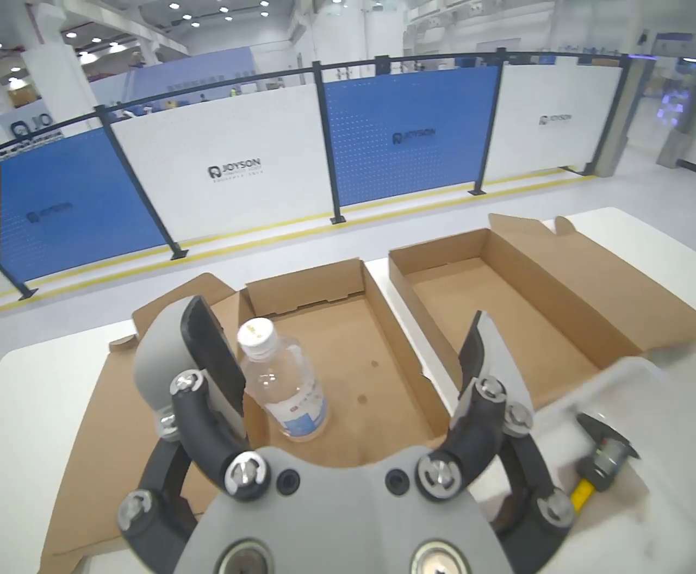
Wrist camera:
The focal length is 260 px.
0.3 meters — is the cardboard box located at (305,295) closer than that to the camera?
Nope
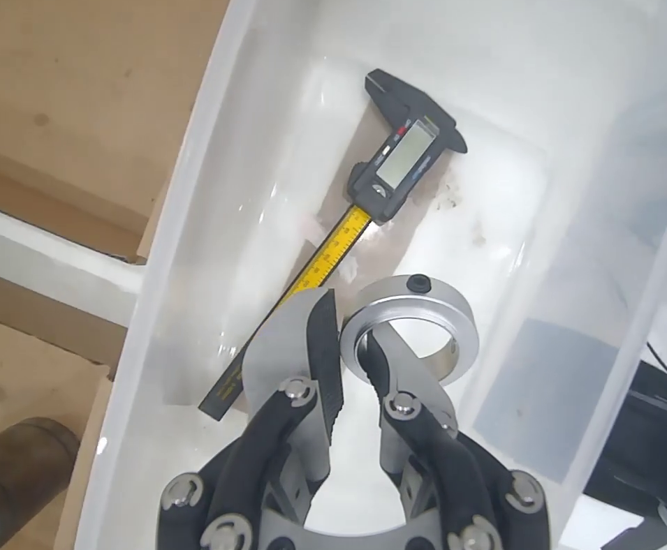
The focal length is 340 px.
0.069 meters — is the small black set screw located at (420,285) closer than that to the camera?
Nope
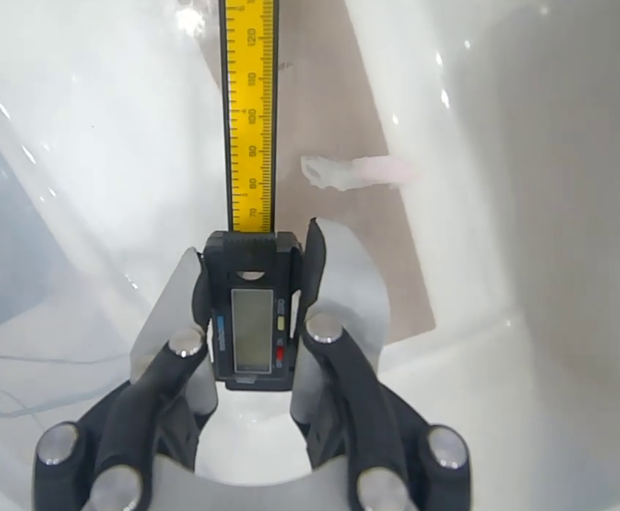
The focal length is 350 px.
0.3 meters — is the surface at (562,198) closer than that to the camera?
Yep
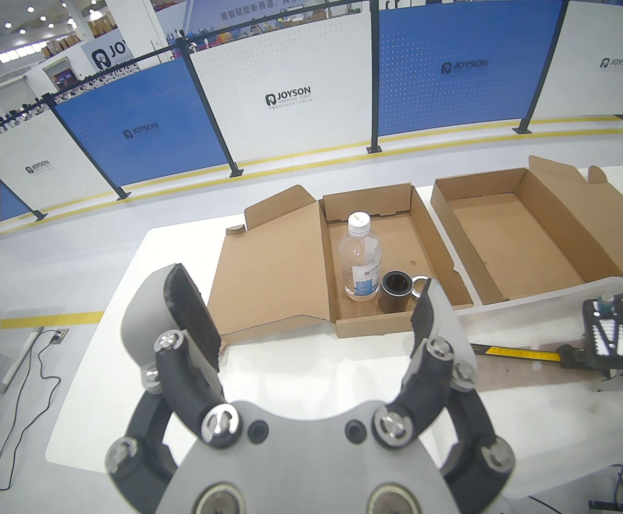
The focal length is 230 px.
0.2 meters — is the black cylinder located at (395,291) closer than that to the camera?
Nope
